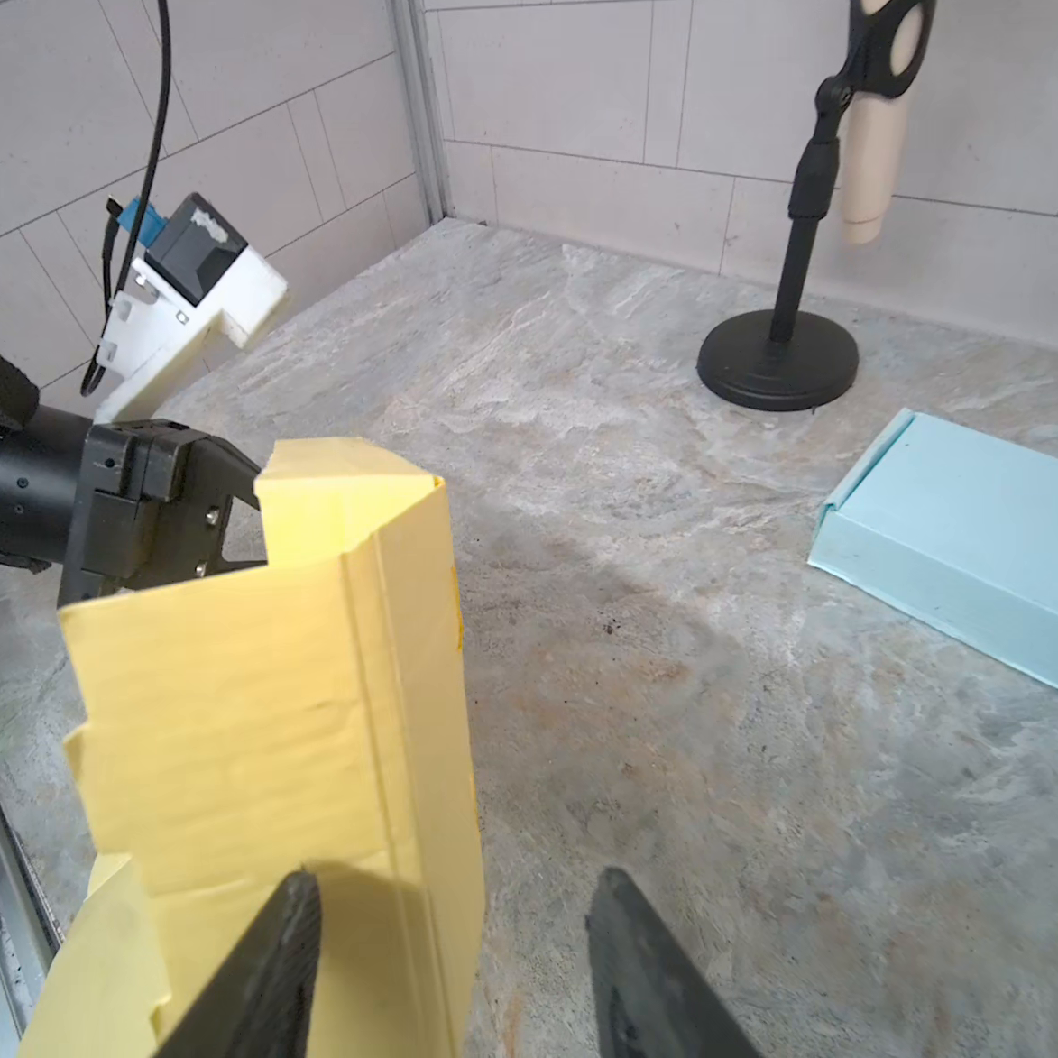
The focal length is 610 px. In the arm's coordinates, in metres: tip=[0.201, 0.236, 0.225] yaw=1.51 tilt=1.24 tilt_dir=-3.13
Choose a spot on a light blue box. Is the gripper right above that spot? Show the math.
Light blue box: pixel (1054, 564)
Going straight down, the gripper lands at: (448, 929)
Gap right in the picture: about 0.282 m
Gap up in the picture: about 0.177 m
Picture right, in the arm's axes = (cos(yaw), sin(yaw)) = (cos(1.51), sin(1.51)) = (0.061, 0.998)
Picture up, in the arm's axes = (-sin(yaw), cos(yaw)) = (-0.998, 0.061)
Move = gap right * picture right + gap up * picture up = 0.282 * (0.061, 0.998) + 0.177 * (-0.998, 0.061) = (-0.159, 0.292) m
Goal = tip + move = (0.201, 0.236) + (-0.159, 0.292) = (0.042, 0.528) m
Length of the move = sqrt((-0.159)^2 + 0.292^2) = 0.332 m
Lined up (within 0.02 m)? 0.332 >= 0.02, so no
